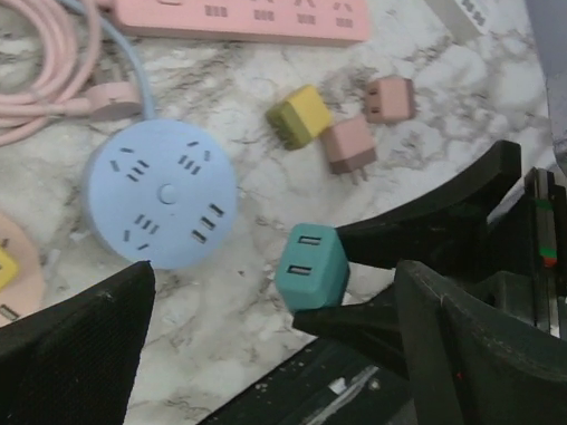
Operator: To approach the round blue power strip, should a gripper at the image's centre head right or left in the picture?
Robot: left
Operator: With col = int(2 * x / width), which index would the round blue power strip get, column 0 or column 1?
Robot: column 0
